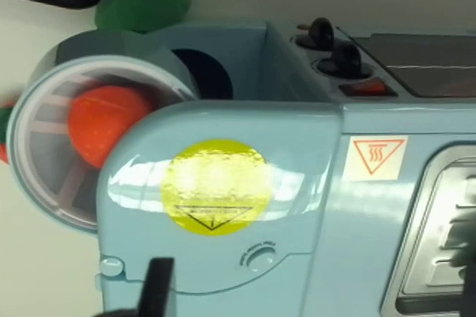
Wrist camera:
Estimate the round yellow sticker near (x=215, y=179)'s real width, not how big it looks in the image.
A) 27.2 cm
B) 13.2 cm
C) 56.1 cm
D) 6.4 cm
D
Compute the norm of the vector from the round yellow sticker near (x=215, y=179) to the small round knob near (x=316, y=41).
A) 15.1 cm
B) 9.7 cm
A
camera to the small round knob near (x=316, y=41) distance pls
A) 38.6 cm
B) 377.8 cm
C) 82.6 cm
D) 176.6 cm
A
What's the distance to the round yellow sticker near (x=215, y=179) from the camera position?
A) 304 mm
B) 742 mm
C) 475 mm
A
